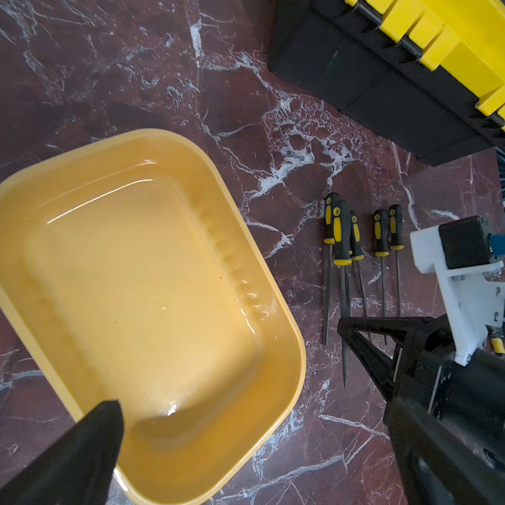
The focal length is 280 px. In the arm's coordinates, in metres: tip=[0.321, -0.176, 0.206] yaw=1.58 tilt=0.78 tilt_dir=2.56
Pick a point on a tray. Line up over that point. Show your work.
Tray: pixel (122, 267)
Going straight down, the gripper lands at: (156, 340)
Gap right in the image: about -0.031 m
Gap up in the image: about 0.060 m
Image right, in the arm's axes = (cos(yaw), sin(yaw)) = (cos(1.58), sin(1.58)) = (-0.009, 1.000)
Image up, in the arm's axes = (-sin(yaw), cos(yaw)) = (-1.000, -0.009)
Move = gap right * image right + gap up * image up = -0.031 * (-0.009, 1.000) + 0.060 * (-1.000, -0.009) = (-0.060, -0.032) m
Goal = tip + move = (0.321, -0.176) + (-0.060, -0.032) = (0.261, -0.208) m
Length of the move = sqrt((-0.060)^2 + (-0.032)^2) = 0.068 m
Lined up already (within 0.02 m)? 0.068 >= 0.02, so no
